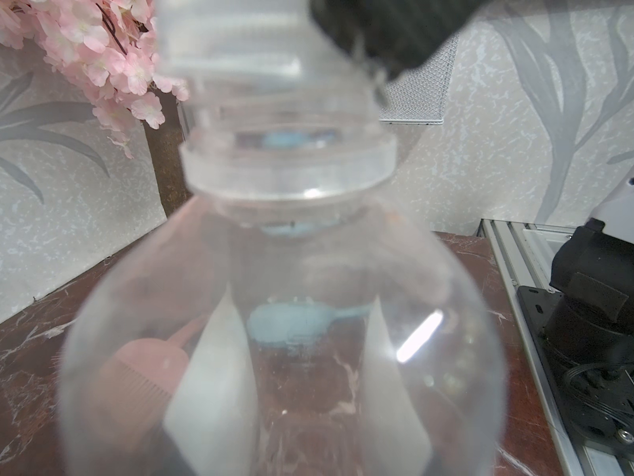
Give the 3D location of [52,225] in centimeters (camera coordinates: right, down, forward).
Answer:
(-49.0, -2.2, 46.1)

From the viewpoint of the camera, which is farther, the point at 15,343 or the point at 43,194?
the point at 43,194

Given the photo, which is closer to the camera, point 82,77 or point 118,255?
point 82,77

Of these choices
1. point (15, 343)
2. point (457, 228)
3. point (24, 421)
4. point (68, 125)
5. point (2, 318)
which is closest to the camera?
point (24, 421)

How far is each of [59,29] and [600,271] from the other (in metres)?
0.548

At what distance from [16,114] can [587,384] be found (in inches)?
32.93

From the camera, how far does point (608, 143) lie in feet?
1.579

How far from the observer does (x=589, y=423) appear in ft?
0.857

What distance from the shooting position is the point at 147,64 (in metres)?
0.298

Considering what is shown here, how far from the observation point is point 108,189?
550 mm

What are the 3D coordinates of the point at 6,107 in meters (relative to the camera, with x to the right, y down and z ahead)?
(-0.490, -0.193, 0.389)

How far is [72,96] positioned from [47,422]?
0.508 m

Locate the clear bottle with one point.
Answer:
(283,330)

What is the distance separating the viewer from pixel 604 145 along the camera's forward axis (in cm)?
48.3

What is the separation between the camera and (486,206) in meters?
0.586

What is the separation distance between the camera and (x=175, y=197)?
0.425m

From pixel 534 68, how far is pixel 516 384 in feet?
1.523

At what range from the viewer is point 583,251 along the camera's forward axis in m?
0.260
